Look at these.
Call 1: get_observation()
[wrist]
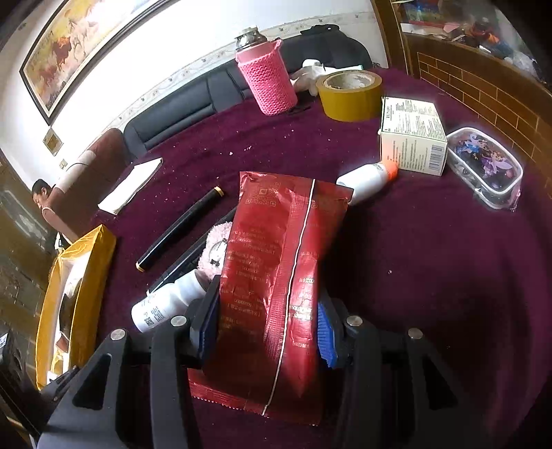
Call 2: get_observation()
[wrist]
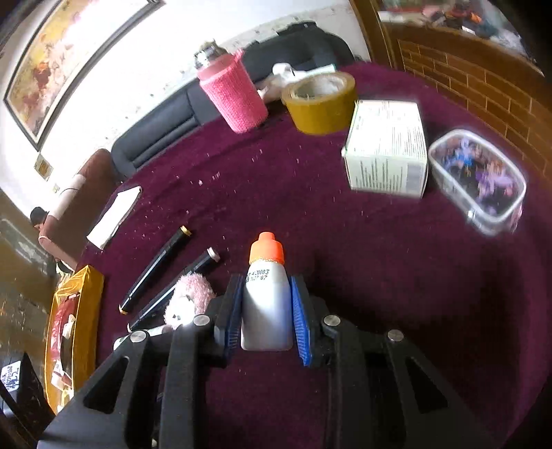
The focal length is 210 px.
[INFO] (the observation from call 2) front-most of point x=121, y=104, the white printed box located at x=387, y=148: The white printed box located at x=387, y=148
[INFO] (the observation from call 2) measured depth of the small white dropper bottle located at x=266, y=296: 9.5 cm
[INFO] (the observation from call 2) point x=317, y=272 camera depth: 15.4 cm
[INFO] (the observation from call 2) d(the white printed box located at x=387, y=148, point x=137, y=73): 170.8 cm
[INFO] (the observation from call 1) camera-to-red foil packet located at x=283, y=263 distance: 10.8 cm
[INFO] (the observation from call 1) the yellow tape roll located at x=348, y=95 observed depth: 23.3 cm
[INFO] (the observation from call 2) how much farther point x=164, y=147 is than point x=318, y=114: 101.3 cm
